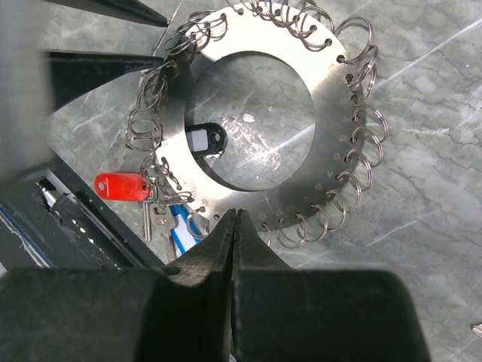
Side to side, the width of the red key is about 0.020 m.
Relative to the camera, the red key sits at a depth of 0.220 m.
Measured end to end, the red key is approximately 0.042 m.
